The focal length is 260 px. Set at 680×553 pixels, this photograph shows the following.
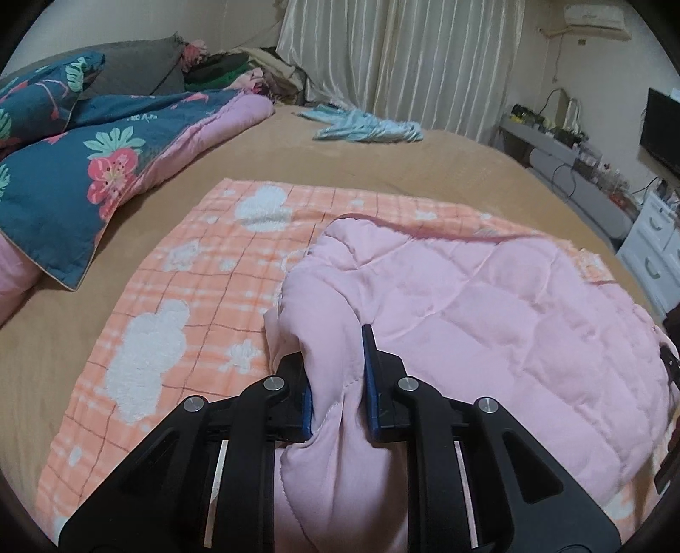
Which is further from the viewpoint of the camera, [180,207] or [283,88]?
[283,88]

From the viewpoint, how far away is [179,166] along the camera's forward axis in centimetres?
50.6

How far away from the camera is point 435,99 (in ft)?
6.509

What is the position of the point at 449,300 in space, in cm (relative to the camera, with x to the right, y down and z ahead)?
(8.2, 2.2, 18.2)

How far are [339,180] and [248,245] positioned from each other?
284mm

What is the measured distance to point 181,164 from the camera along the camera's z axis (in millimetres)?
512

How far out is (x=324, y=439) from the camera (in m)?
0.083

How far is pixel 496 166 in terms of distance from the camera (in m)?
0.899

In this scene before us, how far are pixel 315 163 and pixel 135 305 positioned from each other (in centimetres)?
51.2

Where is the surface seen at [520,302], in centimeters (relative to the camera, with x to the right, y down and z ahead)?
(14.3, 2.5, 17.0)

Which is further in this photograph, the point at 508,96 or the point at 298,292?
the point at 508,96

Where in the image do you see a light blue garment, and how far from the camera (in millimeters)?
(366, 127), 835 millimeters

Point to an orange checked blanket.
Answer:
(191, 298)

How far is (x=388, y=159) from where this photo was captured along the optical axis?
694mm

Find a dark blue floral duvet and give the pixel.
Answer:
[72,170]

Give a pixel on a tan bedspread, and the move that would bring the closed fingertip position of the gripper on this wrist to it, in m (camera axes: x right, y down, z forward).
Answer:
[340, 165], offset (0.002, -0.295, 0.480)

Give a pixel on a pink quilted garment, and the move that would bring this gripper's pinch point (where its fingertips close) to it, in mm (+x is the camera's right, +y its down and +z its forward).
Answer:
(488,306), offset (111, -9, 40)

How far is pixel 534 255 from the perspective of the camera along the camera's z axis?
20.7cm

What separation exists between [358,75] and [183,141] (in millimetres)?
2111

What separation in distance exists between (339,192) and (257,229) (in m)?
0.190

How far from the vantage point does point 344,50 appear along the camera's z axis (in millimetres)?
1730

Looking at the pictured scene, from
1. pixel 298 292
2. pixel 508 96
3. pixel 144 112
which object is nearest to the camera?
pixel 298 292
